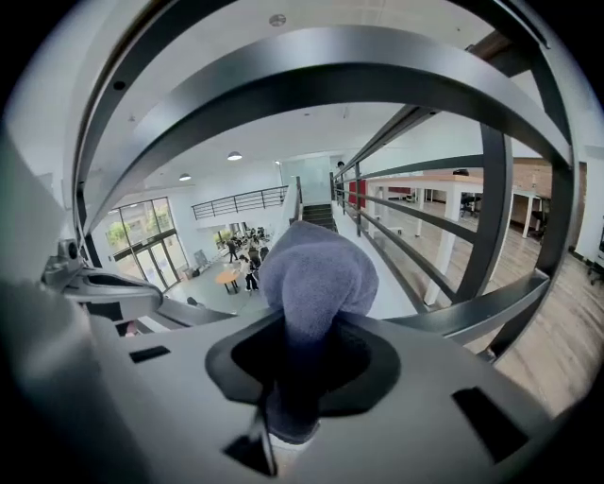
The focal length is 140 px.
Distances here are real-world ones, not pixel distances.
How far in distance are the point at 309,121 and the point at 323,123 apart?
56.0 cm

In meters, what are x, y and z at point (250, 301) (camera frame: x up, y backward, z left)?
(-2.218, -4.706, 1.898)

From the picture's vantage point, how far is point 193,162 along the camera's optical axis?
547.0 cm

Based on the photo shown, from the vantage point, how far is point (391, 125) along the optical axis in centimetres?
49.3

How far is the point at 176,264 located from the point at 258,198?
5637 millimetres

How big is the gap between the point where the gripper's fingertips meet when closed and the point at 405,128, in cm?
77.0

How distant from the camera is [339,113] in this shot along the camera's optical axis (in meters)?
4.251

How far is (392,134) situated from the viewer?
1.811 feet

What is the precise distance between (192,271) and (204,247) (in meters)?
1.767

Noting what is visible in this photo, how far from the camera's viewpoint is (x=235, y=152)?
14.183ft

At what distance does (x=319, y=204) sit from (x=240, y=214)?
3.875m

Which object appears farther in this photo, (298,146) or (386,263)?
(298,146)

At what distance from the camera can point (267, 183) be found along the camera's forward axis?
20.343 ft

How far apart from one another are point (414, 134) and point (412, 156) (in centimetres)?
91.4

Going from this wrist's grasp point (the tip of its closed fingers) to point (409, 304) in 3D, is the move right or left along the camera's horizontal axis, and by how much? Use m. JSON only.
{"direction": "right", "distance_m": 0.584}

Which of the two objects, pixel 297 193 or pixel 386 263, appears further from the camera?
pixel 297 193

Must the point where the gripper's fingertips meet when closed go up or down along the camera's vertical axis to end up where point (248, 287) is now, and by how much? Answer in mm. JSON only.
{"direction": "down", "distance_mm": 1854}

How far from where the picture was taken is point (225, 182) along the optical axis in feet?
20.854

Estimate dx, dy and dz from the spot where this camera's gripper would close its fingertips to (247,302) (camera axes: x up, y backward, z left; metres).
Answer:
(-2.215, -4.607, 2.006)

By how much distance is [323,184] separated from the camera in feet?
23.143

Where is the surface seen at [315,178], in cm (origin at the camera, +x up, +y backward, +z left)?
(314.3, -703.7, -62.2)

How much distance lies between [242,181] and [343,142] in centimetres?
484.3

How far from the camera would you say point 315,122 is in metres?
4.663

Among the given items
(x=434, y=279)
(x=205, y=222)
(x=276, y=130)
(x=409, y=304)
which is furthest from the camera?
(x=205, y=222)

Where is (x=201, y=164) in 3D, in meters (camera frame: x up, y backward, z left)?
(3.702, -5.699, 5.041)

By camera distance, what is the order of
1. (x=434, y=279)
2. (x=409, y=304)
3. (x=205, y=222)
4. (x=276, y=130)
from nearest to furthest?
(x=434, y=279) → (x=409, y=304) → (x=276, y=130) → (x=205, y=222)

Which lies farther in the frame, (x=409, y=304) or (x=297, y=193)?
(x=297, y=193)
